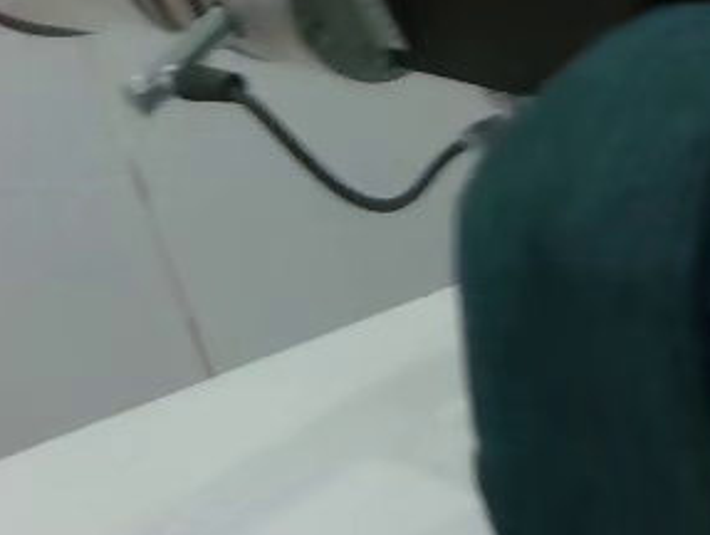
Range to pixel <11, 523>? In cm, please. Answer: The depth is 61.1 cm.
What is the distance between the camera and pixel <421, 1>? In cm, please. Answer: I'd estimate 31.4 cm.
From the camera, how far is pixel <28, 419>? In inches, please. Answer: Close to 57.1 in.
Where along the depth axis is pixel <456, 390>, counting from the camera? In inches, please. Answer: Around 24.2 in.
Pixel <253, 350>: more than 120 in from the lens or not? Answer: no
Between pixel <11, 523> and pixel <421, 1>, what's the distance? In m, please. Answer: Straight line: 0.372 m.
